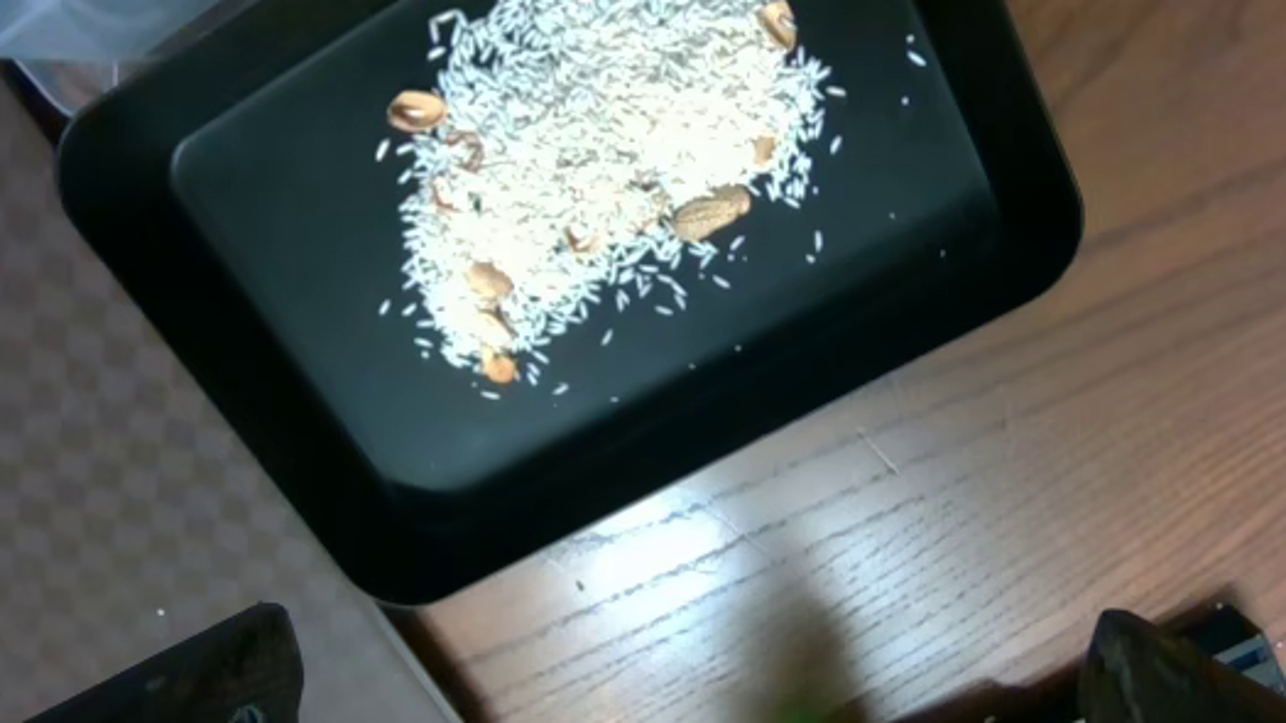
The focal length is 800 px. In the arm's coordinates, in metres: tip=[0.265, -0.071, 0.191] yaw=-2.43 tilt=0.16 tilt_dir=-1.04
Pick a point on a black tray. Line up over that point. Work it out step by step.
Black tray: at (229, 192)
Where the gripper would land: (667, 333)
Gap right in the picture ≈ -0.152 m
Gap up in the picture ≈ 0.049 m
Picture right, in the arm's axes = (cos(yaw), sin(yaw)) = (cos(-2.43), sin(-2.43)) = (-0.757, -0.653)
Picture up, in the arm's axes = (-sin(yaw), cos(yaw)) = (0.653, -0.757)
Move = gap right × picture right + gap up × picture up = -0.152 × (-0.757, -0.653) + 0.049 × (0.653, -0.757) = (0.147, 0.062) m
Target = tip + move = (0.265, -0.071) + (0.147, 0.062) = (0.412, -0.009) m
Length of the move = √(0.147² + 0.062²) = 0.160 m
Lined up before moving (within 0.02 m)? 0.160 ≥ 0.02, so no
